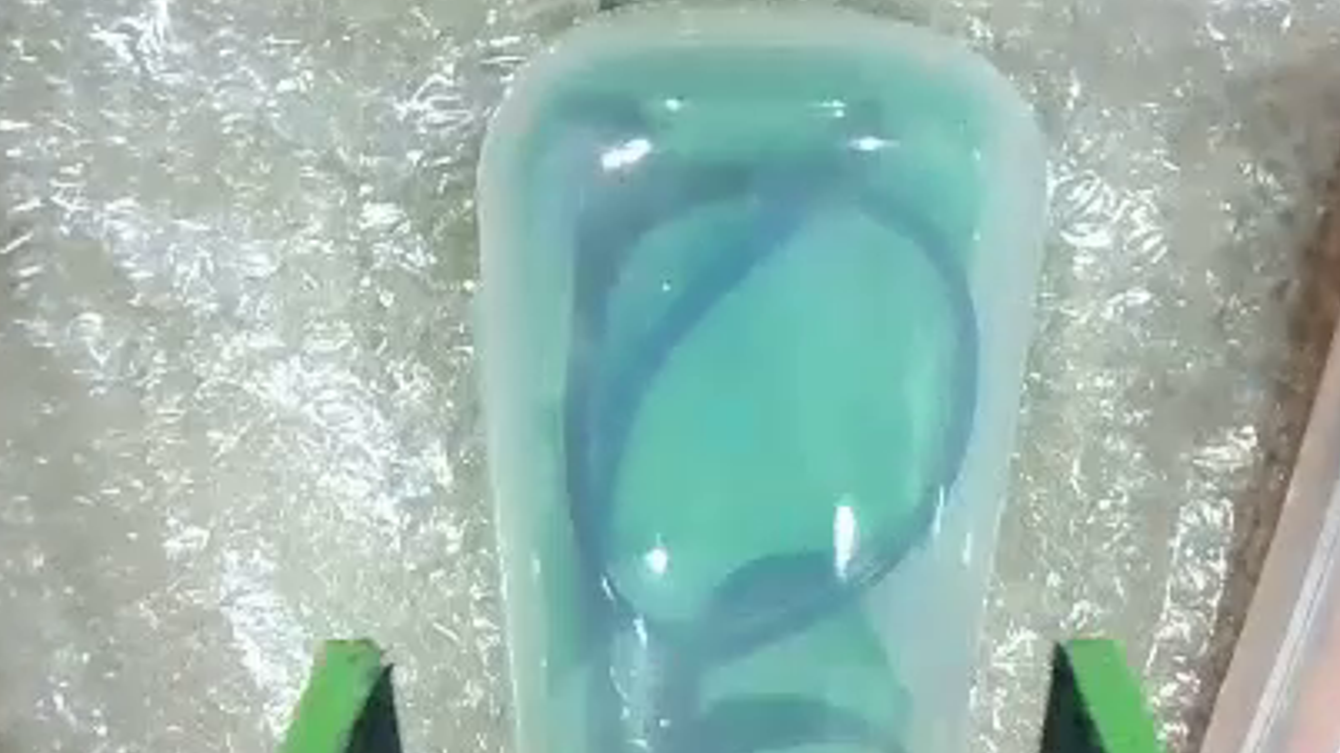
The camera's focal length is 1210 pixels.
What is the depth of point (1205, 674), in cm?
17.0
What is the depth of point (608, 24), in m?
0.128
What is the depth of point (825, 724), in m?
0.150
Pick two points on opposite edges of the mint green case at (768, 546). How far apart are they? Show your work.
Real size ≈ 6.3 cm
Edges: (498, 546), (991, 546)
Apparent size = 991 - 498 = 493 px
